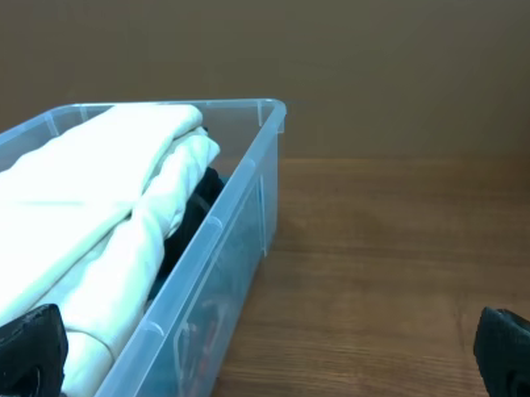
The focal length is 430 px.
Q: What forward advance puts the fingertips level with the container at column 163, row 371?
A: 5.4 centimetres
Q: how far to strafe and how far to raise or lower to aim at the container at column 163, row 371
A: 4.9 centimetres left; 7.9 centimetres down
